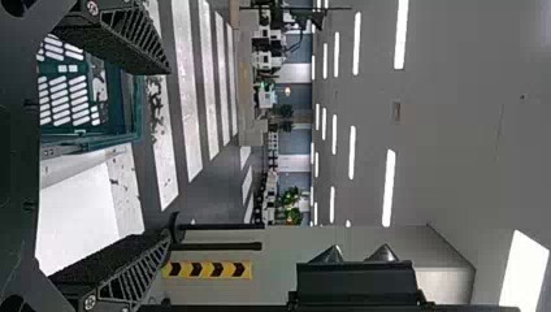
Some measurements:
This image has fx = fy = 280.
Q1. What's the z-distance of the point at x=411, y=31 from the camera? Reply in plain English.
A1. That's 3.46 metres.

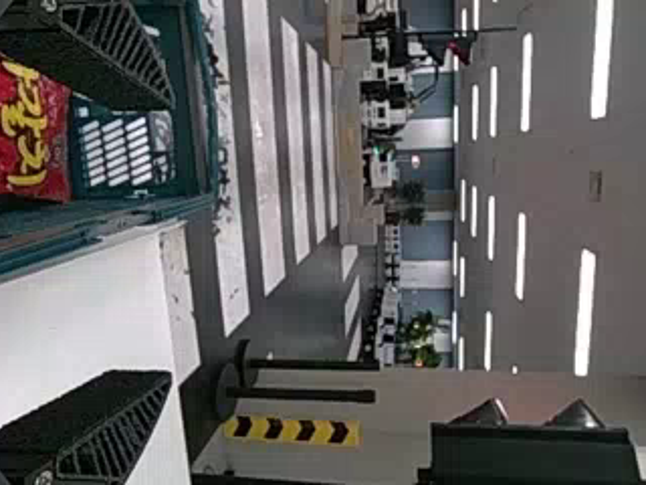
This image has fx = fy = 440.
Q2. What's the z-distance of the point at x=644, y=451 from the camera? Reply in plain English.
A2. That's 2.10 metres.

